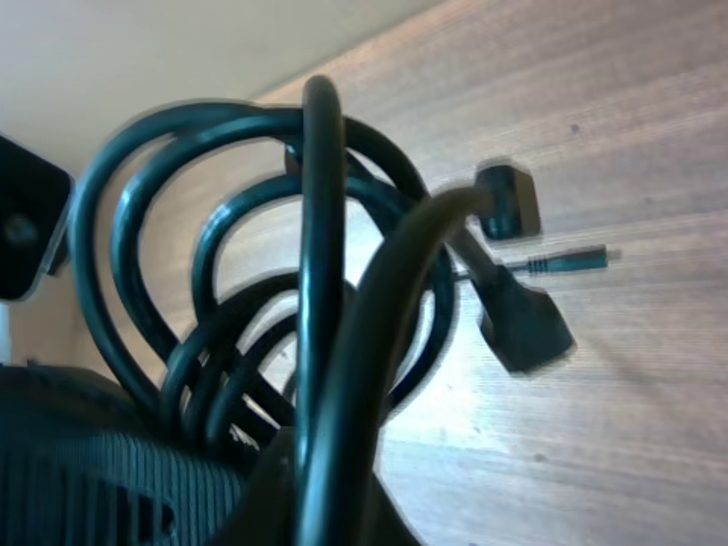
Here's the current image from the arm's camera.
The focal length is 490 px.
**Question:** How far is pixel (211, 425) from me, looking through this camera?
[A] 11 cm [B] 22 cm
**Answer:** A

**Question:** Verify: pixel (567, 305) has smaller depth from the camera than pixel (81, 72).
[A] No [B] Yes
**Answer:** B

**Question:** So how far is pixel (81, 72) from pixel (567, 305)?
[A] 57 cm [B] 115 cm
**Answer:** A

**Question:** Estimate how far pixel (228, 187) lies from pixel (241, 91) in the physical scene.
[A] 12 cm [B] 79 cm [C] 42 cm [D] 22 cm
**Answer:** A

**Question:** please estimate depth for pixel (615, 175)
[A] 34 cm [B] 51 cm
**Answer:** A

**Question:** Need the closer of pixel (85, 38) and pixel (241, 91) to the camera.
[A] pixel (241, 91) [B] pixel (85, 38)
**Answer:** B

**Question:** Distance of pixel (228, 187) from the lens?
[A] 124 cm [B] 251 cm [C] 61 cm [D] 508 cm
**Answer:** C

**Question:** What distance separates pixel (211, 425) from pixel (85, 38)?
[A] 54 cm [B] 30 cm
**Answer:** A

